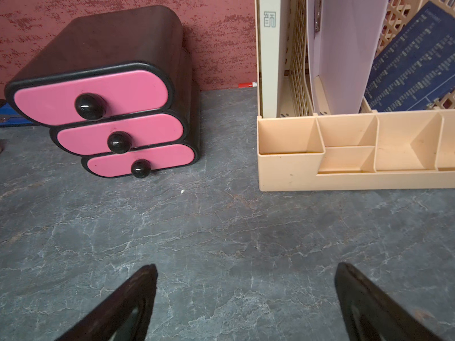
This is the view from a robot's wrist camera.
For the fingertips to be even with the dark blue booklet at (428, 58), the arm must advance 230 mm.
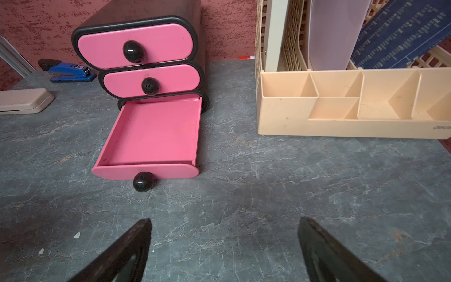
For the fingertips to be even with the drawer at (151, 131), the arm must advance 244 mm.
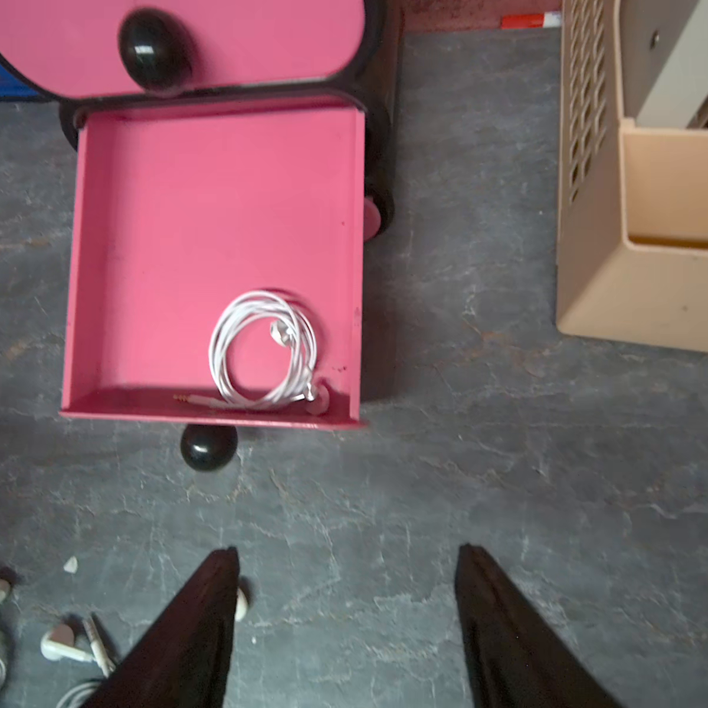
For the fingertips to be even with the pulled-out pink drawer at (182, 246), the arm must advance 187 mm.
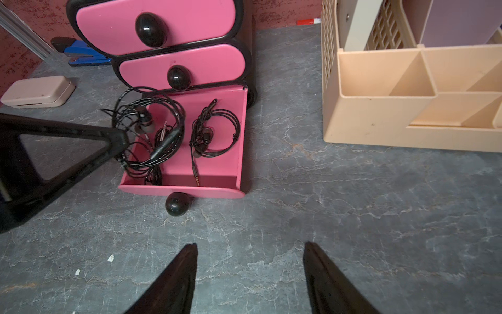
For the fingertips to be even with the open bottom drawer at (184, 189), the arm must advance 115 mm.
